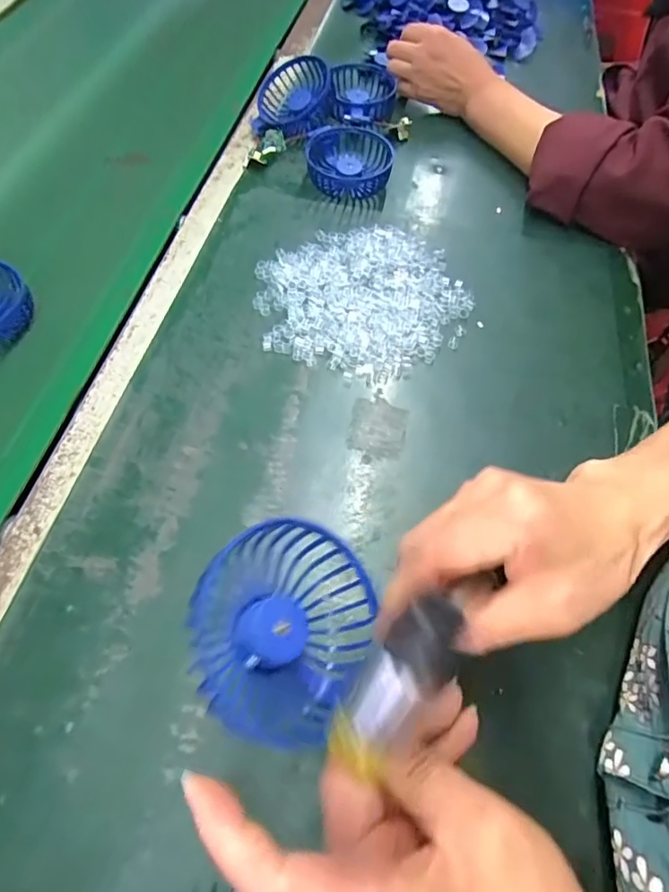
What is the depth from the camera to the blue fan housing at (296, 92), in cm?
59.3
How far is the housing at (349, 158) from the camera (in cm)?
55.4
